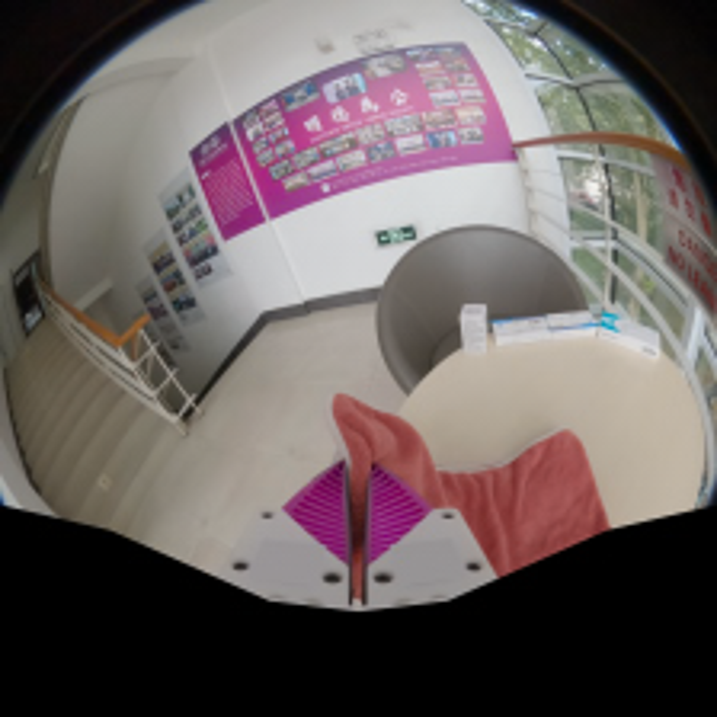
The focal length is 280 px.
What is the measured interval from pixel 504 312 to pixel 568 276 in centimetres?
31.5

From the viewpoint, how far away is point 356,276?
2.50m

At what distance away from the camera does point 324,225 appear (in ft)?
7.39

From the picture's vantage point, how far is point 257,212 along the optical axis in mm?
2278

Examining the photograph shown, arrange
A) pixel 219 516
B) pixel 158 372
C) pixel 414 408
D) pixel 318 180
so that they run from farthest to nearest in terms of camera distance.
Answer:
pixel 158 372, pixel 318 180, pixel 219 516, pixel 414 408

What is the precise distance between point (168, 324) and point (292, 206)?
3095 mm

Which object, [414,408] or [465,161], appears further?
[465,161]

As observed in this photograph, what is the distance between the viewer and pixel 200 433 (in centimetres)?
184.8

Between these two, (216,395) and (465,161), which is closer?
(465,161)

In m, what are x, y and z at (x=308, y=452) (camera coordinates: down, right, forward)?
(0.502, -0.264, 1.403)

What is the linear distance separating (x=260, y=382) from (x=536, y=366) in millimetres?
2056

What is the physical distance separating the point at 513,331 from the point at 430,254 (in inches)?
25.96

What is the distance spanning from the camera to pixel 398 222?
2.08 m

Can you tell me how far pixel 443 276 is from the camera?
1019 mm

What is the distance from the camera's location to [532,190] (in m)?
1.42

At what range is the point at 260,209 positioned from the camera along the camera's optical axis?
2.25 metres

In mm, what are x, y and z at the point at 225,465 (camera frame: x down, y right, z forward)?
(669, -824, 1501)

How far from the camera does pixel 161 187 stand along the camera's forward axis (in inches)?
86.87

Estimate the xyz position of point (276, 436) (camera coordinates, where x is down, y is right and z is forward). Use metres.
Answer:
(0.473, -0.489, 1.576)

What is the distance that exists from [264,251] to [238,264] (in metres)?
0.39

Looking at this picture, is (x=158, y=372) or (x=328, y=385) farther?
(x=158, y=372)

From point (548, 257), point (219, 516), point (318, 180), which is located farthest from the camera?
point (318, 180)

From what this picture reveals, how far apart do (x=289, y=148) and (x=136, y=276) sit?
134.90 inches
